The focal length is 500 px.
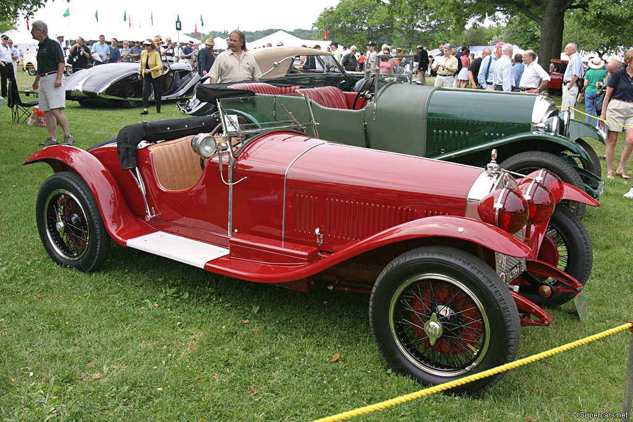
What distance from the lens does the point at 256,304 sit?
381 centimetres

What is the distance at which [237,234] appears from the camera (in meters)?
3.70

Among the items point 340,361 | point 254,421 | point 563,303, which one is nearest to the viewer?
point 254,421

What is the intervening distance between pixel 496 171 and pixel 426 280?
3.00 ft

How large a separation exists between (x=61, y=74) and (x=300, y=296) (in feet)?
21.2

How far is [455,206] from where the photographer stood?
9.82ft

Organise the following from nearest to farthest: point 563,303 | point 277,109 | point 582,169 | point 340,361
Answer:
point 340,361 < point 563,303 < point 582,169 < point 277,109

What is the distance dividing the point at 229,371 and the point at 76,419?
33.1 inches

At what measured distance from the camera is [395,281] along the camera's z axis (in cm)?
277

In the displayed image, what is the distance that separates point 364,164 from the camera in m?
3.35

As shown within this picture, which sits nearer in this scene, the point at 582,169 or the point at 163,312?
the point at 163,312

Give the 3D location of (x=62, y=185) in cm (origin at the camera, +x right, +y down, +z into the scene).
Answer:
(-215, -21, 420)

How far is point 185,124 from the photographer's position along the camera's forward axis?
179 inches

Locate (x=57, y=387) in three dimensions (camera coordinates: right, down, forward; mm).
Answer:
(-1463, 996, 2812)

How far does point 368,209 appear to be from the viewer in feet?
10.6

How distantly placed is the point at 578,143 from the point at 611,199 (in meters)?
0.87

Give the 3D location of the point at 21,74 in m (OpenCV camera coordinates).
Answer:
(-14.24, -6.59, 24.00)

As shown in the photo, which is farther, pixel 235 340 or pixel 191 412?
pixel 235 340

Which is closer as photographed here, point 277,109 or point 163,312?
point 163,312

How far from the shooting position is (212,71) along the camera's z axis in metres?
8.08

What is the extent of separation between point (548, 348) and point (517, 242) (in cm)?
111

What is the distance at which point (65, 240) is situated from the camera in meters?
4.43

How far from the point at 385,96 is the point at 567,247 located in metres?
3.35
